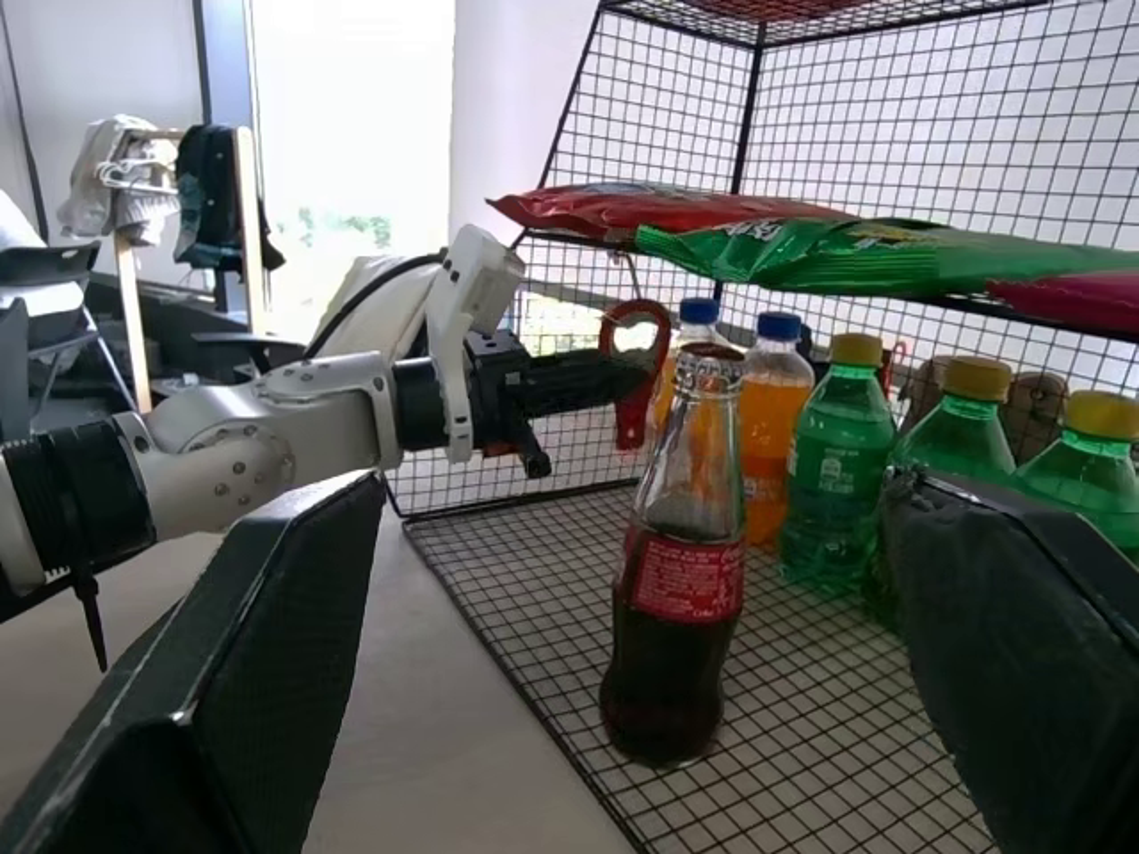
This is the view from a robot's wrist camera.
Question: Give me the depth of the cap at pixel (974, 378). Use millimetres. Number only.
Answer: 363

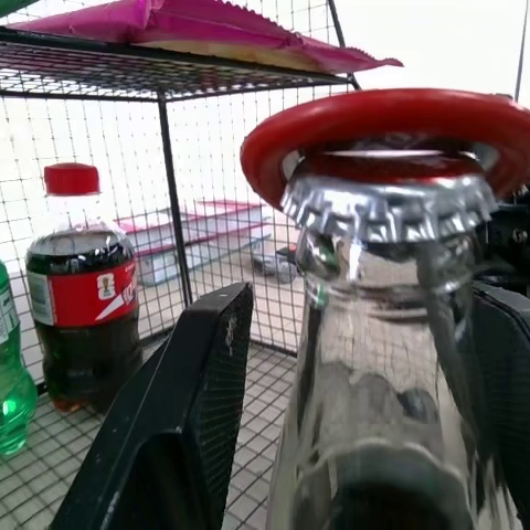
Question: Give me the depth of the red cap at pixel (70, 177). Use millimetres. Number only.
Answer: 246

